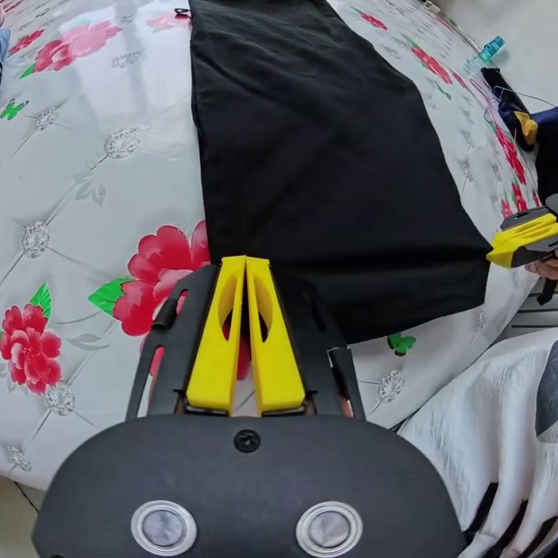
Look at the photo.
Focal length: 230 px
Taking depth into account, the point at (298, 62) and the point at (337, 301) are 27.6 cm apart.
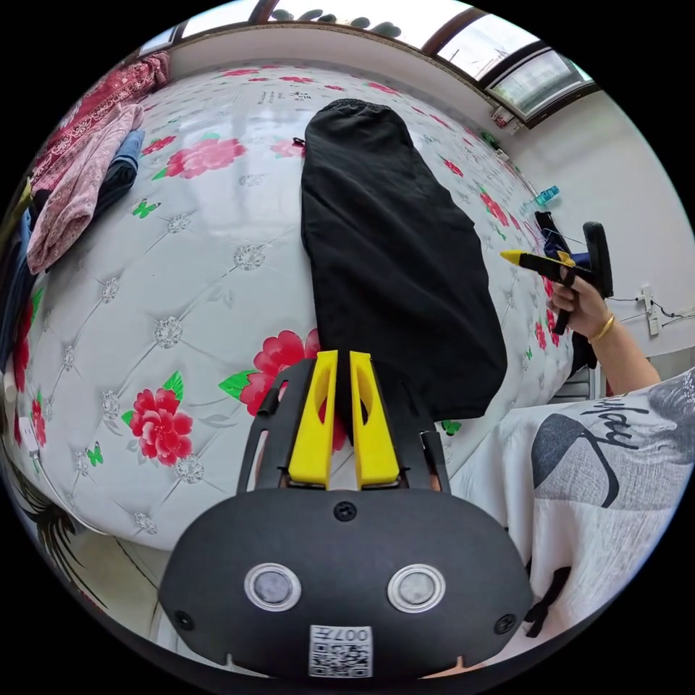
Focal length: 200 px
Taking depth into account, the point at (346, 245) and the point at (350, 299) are 6.8 cm apart.
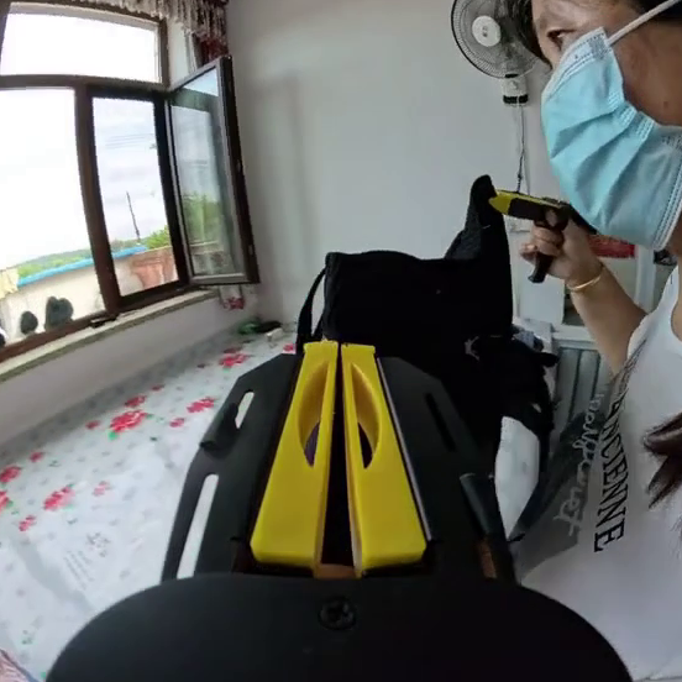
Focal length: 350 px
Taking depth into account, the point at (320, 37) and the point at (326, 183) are 88.6 cm apart.
